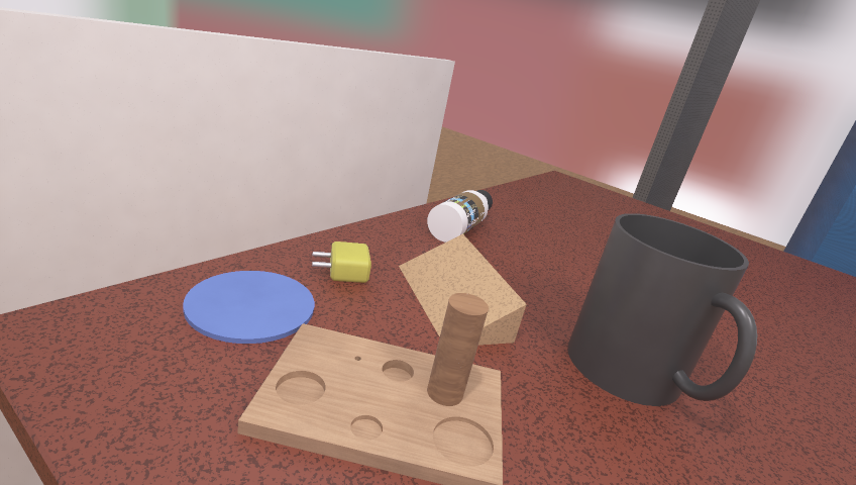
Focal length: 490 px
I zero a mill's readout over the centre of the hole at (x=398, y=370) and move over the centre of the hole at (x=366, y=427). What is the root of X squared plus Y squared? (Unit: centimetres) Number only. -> 5.4
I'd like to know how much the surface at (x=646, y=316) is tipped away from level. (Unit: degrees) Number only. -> 90
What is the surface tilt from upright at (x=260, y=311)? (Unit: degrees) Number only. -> 90
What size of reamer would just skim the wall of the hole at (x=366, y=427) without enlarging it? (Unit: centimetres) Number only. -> 1.8
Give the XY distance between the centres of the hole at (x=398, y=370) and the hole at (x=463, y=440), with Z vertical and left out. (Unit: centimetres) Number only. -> 6.5
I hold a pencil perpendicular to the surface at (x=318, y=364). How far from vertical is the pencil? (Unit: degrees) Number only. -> 0
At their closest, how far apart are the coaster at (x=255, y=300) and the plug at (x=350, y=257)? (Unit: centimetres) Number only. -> 2.1
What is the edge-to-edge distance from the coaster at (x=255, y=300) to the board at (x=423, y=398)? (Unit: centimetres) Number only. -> 0.5
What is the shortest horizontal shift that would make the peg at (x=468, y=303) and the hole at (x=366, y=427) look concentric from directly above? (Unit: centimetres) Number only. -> 5.9
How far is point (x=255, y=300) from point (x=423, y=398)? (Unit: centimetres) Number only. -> 15.5
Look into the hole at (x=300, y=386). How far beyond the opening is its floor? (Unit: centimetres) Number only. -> 0.5
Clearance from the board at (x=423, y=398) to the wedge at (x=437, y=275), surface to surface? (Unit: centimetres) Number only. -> 2.6
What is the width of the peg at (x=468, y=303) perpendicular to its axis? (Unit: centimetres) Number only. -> 2.3
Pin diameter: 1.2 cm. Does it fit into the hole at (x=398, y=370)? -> Yep
